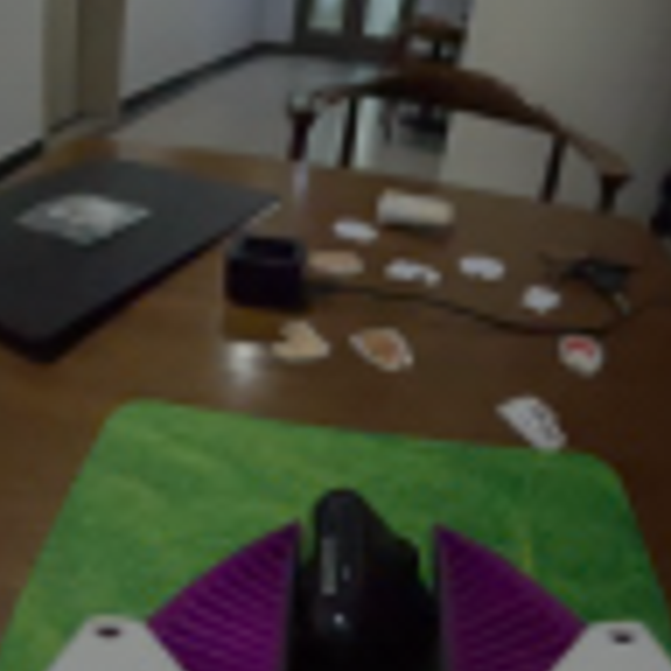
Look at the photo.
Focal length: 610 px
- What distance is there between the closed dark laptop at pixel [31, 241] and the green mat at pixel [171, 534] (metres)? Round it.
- 0.28 m
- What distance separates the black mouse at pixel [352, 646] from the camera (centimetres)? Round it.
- 11 cm
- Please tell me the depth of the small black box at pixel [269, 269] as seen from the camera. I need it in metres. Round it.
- 0.39 m
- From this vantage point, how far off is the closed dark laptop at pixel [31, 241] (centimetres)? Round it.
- 42 cm
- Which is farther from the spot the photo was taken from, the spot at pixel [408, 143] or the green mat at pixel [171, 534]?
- the spot at pixel [408, 143]
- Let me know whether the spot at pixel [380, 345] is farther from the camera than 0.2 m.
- yes
